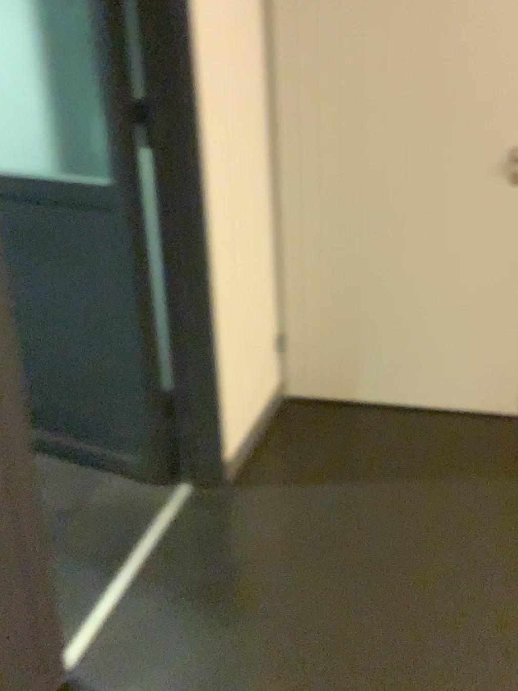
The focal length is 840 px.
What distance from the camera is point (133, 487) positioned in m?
2.87

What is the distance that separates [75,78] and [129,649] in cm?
156

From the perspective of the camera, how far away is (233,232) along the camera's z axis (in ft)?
9.75

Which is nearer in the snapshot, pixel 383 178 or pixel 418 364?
pixel 383 178

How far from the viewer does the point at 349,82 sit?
2.87 metres

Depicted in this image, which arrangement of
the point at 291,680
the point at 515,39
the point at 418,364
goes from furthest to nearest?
the point at 418,364, the point at 515,39, the point at 291,680

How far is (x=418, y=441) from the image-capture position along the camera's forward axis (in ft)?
10.1

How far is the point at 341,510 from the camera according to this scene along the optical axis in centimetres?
270

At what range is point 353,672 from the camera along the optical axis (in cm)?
209

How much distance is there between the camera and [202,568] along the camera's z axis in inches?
97.5

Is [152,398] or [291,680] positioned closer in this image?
[291,680]

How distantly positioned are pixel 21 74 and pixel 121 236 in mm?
747

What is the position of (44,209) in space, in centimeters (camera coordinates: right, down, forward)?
(-67, -43, 264)

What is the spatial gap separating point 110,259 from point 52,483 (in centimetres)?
85

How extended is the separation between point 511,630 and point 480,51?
1792mm

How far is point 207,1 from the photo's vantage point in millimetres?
2651

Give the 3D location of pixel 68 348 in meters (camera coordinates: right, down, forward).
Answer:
(-0.63, 0.01, 2.82)

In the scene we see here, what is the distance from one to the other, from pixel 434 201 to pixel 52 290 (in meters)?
1.36

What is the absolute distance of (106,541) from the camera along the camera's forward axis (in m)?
2.62

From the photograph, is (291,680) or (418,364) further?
(418,364)

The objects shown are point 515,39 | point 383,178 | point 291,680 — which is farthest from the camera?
point 383,178

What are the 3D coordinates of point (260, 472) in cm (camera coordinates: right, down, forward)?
(1, 44, 295)

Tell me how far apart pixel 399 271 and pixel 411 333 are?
25 centimetres
